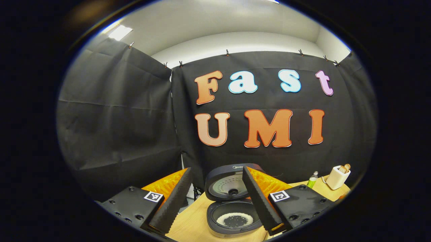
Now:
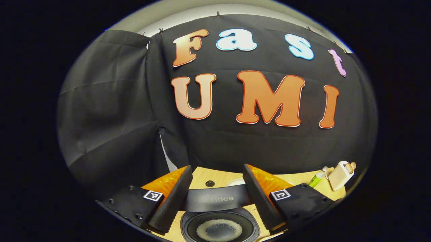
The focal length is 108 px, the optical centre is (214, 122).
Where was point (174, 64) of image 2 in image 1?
[197, 102]
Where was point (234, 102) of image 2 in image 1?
[242, 132]
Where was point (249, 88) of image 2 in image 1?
[252, 123]
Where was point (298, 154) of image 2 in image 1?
[293, 167]
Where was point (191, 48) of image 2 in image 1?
[210, 89]
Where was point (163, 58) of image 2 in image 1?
[185, 93]
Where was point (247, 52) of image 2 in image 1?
[251, 94]
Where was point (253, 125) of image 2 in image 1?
[256, 148]
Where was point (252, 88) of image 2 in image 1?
[254, 123]
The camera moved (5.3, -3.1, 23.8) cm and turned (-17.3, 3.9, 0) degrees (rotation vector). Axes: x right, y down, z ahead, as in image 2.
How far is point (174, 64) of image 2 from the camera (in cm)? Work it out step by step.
Same point in image 1: (197, 102)
Lens distortion: too large to triangulate
Estimated depth ~ 59.4 cm
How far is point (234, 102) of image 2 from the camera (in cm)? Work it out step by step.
Same point in image 1: (242, 132)
Lens distortion: too large to triangulate
Estimated depth ~ 53.8 cm
